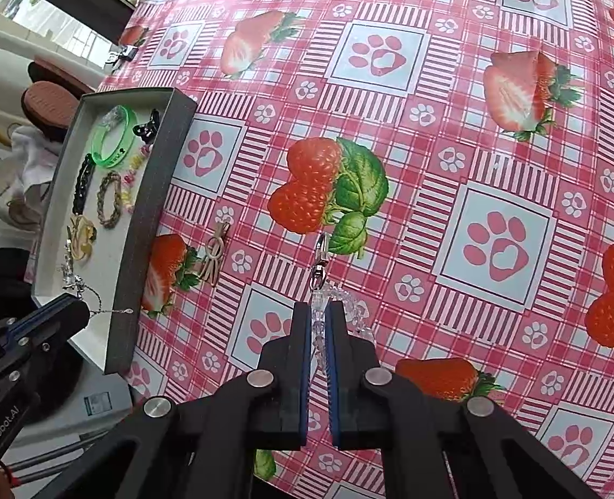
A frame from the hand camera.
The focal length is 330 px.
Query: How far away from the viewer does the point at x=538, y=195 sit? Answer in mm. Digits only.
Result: 189
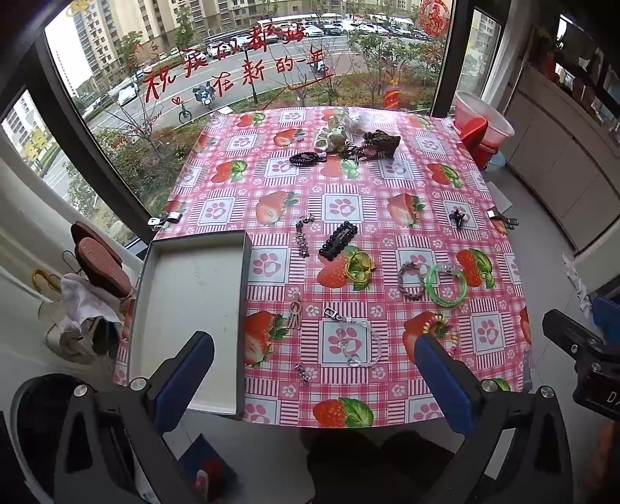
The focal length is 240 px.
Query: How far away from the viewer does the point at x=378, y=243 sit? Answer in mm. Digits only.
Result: 410
